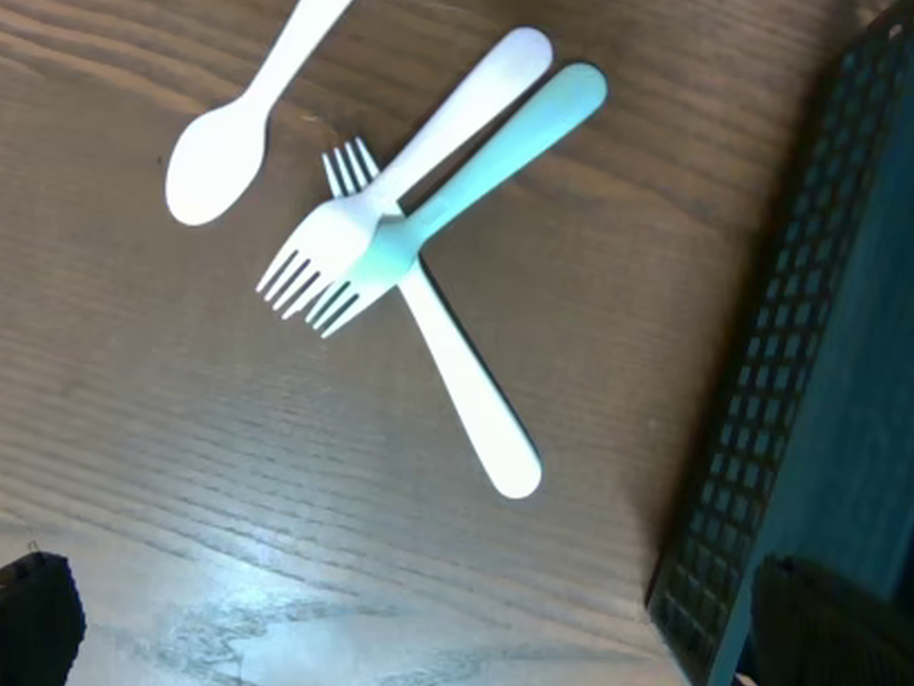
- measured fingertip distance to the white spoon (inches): 9.4
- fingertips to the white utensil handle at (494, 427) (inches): 8.4
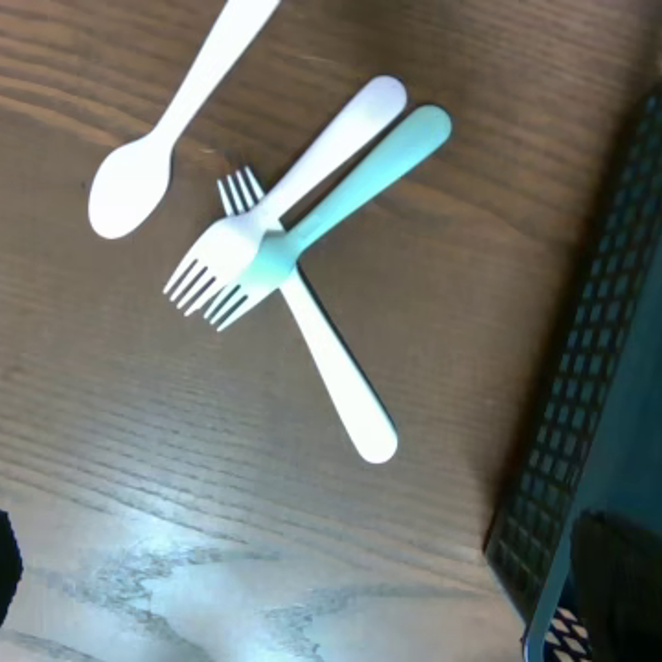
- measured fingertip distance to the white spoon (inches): 9.4
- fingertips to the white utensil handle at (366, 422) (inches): 8.4
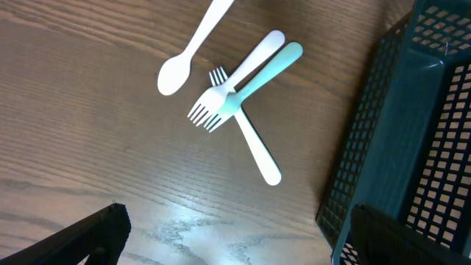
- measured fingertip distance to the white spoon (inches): 9.4
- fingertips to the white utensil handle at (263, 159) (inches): 8.4
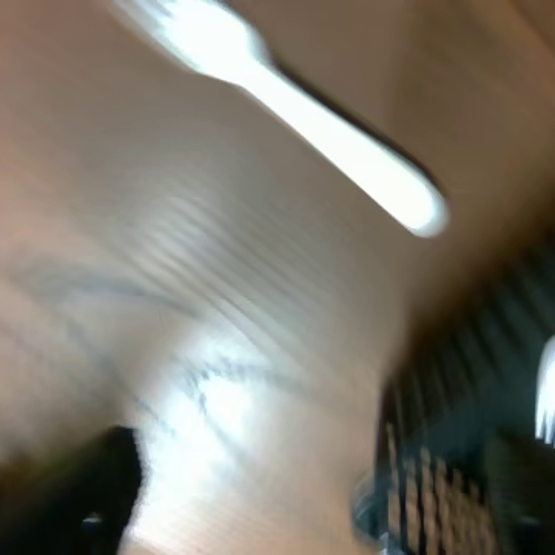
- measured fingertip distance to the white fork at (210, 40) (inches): 7.3
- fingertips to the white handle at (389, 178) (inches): 6.4
